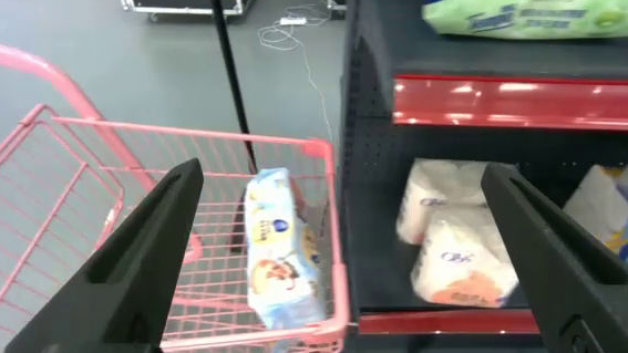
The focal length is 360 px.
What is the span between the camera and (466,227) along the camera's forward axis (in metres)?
0.499

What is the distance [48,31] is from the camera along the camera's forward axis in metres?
2.249

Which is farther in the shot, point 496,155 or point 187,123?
point 187,123

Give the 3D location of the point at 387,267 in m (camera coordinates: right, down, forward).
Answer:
(0.126, 0.160, 0.635)

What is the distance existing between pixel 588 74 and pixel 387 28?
171 millimetres

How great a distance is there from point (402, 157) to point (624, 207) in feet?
1.137

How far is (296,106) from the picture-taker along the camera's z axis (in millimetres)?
1728

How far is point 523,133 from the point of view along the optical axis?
2.257ft

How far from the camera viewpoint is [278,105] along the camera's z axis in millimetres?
1737

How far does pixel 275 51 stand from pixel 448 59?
73.90 inches

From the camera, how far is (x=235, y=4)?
7.084ft

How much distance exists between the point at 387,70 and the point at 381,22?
0.233ft

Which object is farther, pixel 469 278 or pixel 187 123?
pixel 187 123

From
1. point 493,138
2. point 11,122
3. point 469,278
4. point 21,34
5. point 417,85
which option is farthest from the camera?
point 21,34

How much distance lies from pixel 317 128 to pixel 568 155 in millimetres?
1035

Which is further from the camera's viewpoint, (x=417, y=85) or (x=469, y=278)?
(x=469, y=278)

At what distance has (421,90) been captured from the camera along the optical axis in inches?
11.68

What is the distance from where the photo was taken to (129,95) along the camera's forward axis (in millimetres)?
1816

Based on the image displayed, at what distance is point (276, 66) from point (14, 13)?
5.936ft

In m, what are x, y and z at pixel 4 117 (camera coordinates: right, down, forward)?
(-1.398, -0.265, 1.689)

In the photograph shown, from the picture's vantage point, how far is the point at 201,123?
1.676 m

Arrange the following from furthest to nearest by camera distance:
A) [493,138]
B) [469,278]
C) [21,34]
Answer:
[21,34] → [493,138] → [469,278]

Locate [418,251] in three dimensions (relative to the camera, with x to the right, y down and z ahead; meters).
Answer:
(0.186, 0.137, 0.657)
